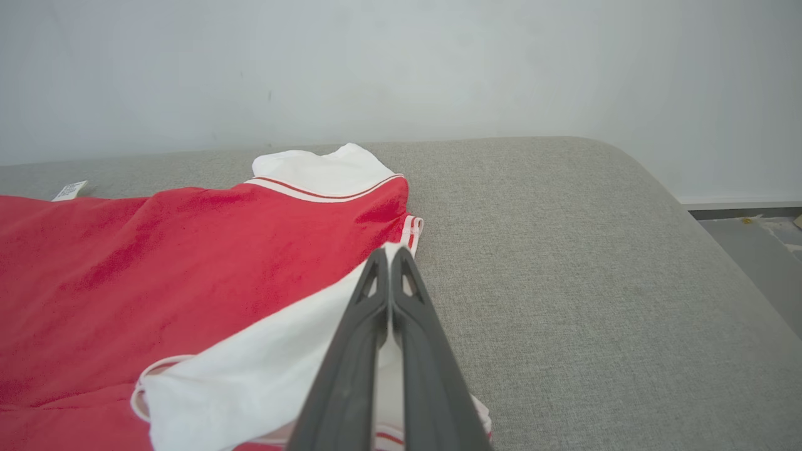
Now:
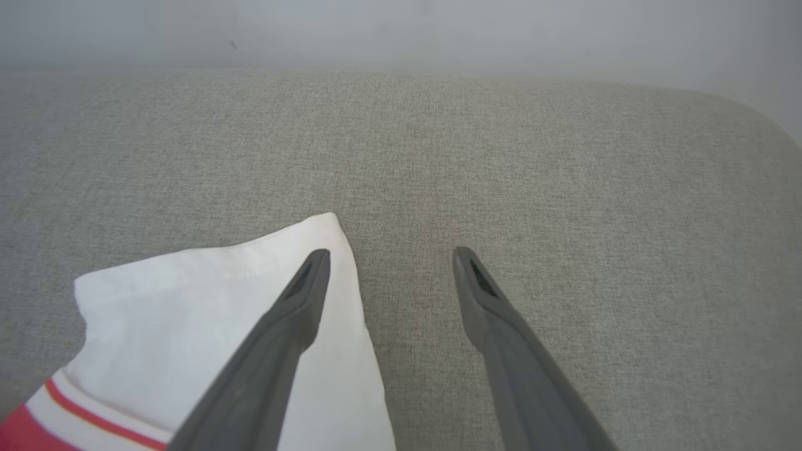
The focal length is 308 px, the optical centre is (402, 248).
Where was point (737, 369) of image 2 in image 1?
[586, 236]
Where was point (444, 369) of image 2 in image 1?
[422, 242]
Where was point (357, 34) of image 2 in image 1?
[349, 129]
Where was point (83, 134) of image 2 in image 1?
[194, 167]
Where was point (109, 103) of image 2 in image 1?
[208, 153]
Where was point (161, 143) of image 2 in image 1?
[248, 167]
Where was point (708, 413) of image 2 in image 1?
[572, 253]
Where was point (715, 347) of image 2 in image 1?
[570, 228]
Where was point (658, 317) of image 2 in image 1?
[536, 217]
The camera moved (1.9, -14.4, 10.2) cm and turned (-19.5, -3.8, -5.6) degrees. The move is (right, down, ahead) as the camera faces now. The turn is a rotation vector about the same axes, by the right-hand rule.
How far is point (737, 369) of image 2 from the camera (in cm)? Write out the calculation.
In image 1: (586, 236)
Lens distortion: too large to triangulate
Estimated depth ≈ 14.5 cm
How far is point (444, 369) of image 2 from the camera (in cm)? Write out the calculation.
In image 1: (422, 242)
Lens distortion: small
Corrected for the turn = (422, 242) rotated by (19.5, 3.8, 5.6) degrees = (451, 135)
Disparity in y = 135 - 369 = -234 px
Pixels from centre = 135 - 248 = -113 px
Depth = (focal length × move down - pixels from centre × move ahead) / disparity = (308 × (-14.4) - (-113) × 10.2) / (-234) = (-4435.2 - (-1152.6)) / (-234) = -3282.6 / (-234) = 14.0 cm
